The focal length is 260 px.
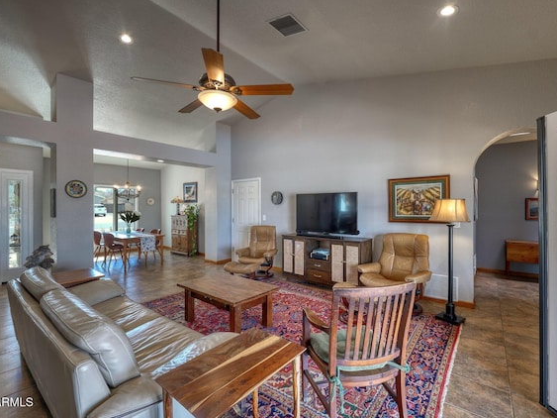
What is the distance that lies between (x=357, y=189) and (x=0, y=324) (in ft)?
17.0

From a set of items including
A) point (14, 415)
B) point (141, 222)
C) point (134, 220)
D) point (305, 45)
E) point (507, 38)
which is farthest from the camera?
point (141, 222)

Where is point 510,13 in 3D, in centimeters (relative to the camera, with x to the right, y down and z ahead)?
(208, -176, 235)

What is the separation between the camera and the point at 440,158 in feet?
12.3

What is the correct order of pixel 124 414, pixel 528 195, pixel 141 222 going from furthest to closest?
pixel 141 222 > pixel 528 195 > pixel 124 414

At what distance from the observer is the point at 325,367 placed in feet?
5.02

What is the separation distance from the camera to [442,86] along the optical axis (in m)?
3.72

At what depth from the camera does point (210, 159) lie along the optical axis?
19.8 ft

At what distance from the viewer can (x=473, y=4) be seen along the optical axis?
89.8 inches

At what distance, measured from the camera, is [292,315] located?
326cm

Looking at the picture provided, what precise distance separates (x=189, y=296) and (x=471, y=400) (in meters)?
2.74

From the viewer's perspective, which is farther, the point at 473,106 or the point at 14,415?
the point at 473,106

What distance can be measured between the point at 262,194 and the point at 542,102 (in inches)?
180

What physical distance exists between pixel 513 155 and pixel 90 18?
24.0ft

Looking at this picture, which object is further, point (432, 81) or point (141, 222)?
point (141, 222)

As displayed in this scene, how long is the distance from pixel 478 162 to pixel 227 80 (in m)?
5.75

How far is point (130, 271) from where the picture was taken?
18.3 ft

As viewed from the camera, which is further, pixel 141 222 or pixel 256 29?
pixel 141 222

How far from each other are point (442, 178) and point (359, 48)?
212 cm

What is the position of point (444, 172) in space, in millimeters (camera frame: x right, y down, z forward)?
(2379, -515, 3729)

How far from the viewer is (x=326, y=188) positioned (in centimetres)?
485

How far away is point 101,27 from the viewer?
10.1 ft

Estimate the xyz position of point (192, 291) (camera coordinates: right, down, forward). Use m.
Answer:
(-0.99, 0.95, 2.98)
